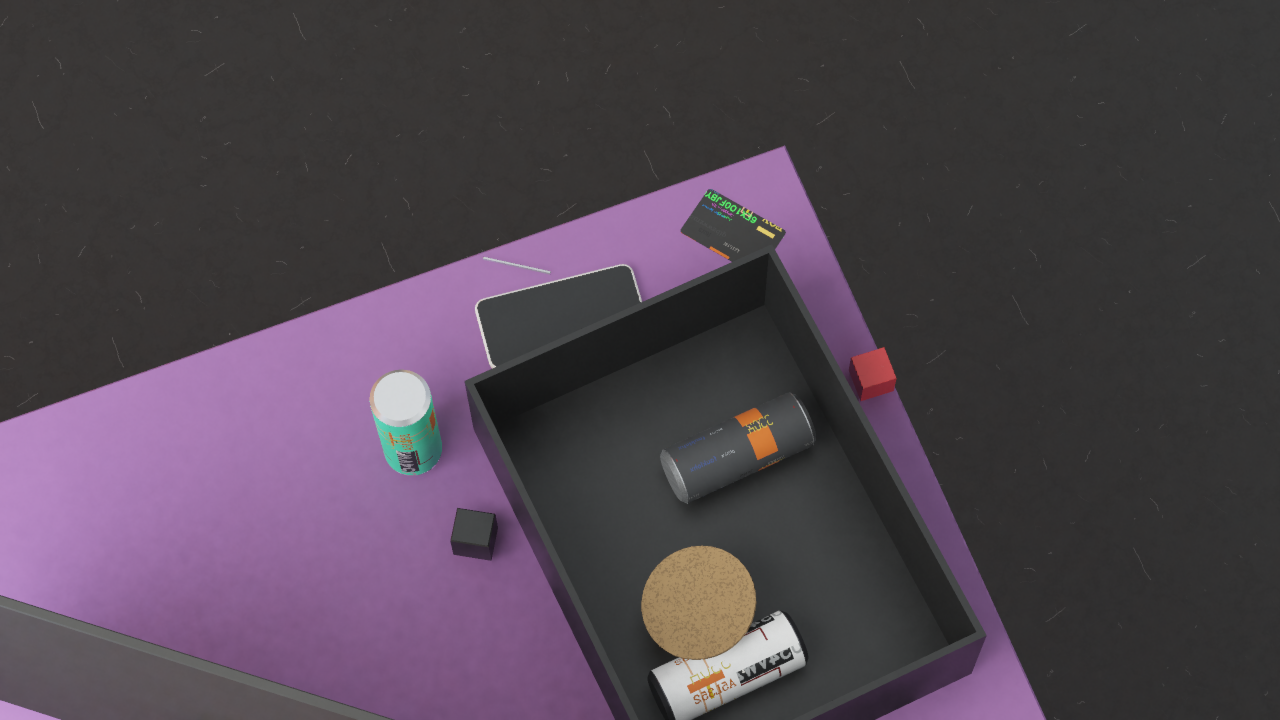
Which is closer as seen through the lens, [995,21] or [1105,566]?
[1105,566]

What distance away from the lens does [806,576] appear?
7.762 feet

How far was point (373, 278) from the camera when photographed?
3473 millimetres

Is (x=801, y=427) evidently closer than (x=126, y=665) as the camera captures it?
No

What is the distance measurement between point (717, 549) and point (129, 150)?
151.2 centimetres

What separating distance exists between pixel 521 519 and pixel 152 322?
1.232m

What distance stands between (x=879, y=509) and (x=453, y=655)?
0.401 meters

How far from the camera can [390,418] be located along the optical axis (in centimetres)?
228.6

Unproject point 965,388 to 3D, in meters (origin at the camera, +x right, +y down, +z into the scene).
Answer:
(0.418, 0.037, 3.407)

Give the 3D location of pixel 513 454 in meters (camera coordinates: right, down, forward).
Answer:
(-0.115, 0.086, 2.412)

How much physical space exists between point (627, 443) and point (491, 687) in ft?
0.841

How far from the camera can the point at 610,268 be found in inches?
97.45

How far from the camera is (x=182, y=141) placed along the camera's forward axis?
11.652 feet

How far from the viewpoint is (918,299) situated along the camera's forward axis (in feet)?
11.334

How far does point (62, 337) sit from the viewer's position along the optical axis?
3.446m

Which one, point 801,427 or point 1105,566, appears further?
point 1105,566

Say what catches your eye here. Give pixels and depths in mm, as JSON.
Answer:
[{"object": "can", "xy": [729, 670], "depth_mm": 2281}, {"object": "block", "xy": [474, 534], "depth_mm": 2344}]

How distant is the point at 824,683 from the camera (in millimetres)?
2329
